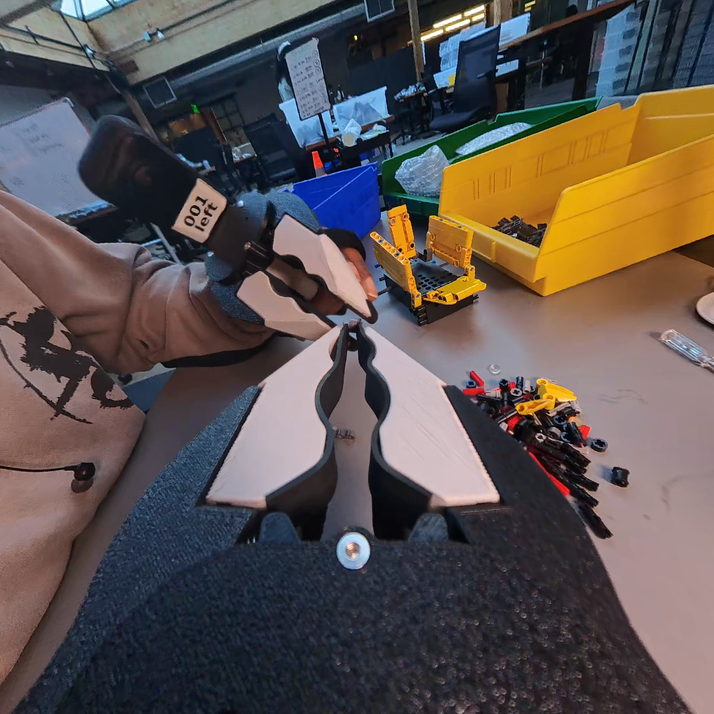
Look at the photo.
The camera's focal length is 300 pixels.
the surface at (618,584)/the surface at (497,620) closer to camera = surface at (497,620)
greater camera distance (the surface at (504,152), the surface at (556,18)) = surface at (556,18)
the surface at (533,322) depth estimate (millimetres) = 277
the surface at (61,256) depth from viewpoint (millimetres) = 304
camera-to-surface at (222,520) distance (millimetres) = 60
